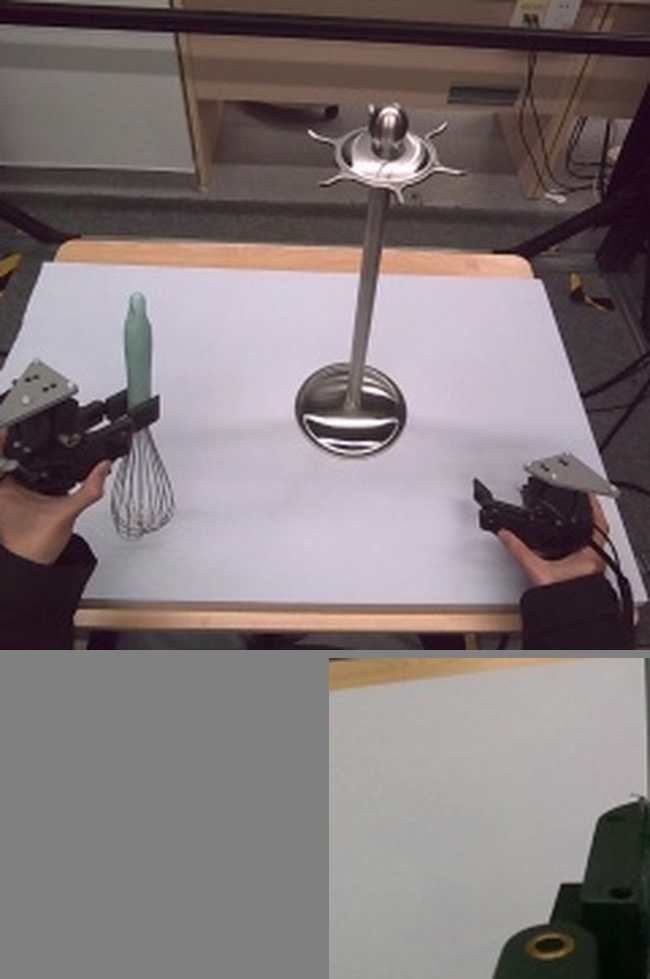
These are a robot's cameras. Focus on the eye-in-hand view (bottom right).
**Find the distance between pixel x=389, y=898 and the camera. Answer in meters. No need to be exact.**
0.32m

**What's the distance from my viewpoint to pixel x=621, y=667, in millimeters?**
493mm

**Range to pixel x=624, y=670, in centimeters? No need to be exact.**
49cm

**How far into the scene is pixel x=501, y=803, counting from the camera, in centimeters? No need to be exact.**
37cm

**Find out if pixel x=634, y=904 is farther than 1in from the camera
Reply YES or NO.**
YES

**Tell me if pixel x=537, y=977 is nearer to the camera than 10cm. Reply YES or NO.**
YES

